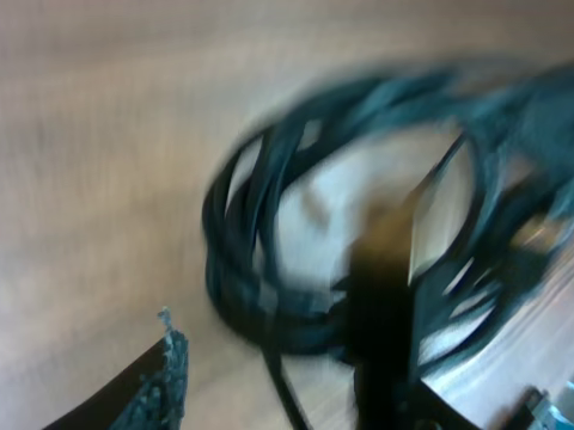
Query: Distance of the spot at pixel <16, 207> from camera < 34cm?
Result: yes
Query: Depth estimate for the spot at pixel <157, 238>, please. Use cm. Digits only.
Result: 25.0
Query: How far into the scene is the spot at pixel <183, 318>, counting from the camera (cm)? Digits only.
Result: 26.0
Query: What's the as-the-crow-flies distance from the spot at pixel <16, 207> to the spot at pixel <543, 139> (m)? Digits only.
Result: 0.247
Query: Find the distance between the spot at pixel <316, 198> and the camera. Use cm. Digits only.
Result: 32.2
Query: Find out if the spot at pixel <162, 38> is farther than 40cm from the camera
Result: no
